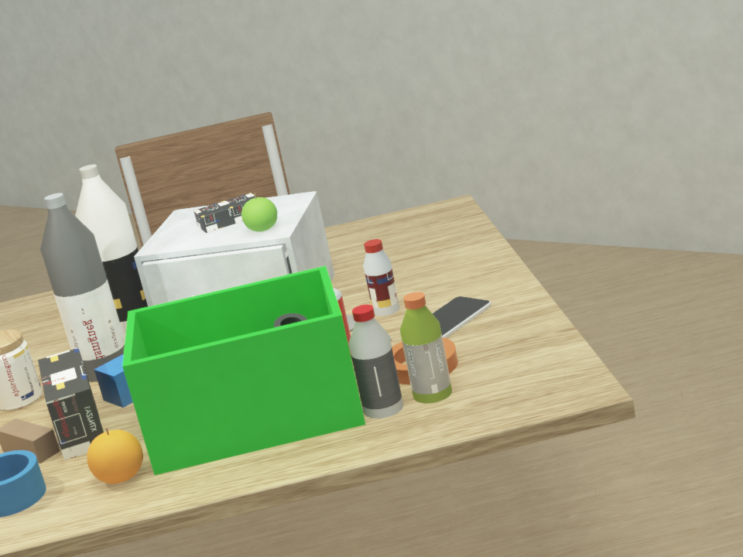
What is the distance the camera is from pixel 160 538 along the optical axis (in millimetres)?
3044

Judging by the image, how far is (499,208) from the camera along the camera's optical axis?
4441mm

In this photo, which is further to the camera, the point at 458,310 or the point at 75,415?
the point at 458,310

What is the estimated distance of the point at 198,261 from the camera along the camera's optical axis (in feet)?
6.763

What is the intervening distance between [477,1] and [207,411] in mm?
2751

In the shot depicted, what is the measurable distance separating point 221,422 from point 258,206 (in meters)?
0.473

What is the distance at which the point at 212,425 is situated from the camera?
170.1 cm

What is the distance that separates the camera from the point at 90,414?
1798 mm

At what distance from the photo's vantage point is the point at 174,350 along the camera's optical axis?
1.858 meters

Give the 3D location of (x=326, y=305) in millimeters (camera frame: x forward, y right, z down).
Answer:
(1869, -68, 40)

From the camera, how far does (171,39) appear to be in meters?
5.060

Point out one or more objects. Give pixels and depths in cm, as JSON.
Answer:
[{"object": "block", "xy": [29, 439], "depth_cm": 180.7}]

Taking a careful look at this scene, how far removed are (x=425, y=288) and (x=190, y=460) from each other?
60.0cm

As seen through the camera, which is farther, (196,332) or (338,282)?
(338,282)

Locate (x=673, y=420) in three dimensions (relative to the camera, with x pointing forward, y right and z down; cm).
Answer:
(309.8, 75.4, 35.4)

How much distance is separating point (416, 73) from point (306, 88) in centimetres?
52.6

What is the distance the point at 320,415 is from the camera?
1.720 metres

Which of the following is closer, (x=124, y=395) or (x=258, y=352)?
(x=258, y=352)
